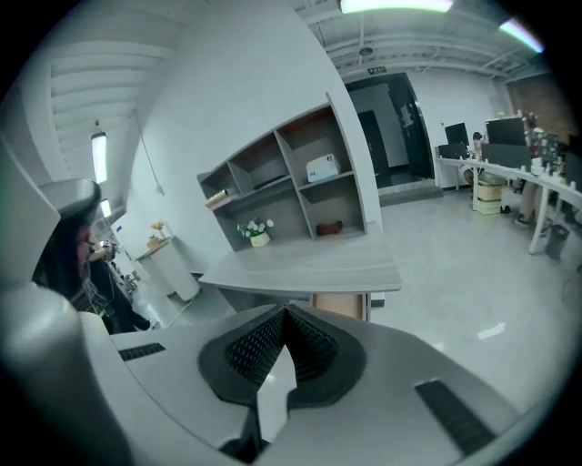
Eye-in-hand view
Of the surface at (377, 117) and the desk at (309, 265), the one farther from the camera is the surface at (377, 117).
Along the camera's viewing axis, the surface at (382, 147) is 2777 mm out.
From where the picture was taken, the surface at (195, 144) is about 748 mm away.
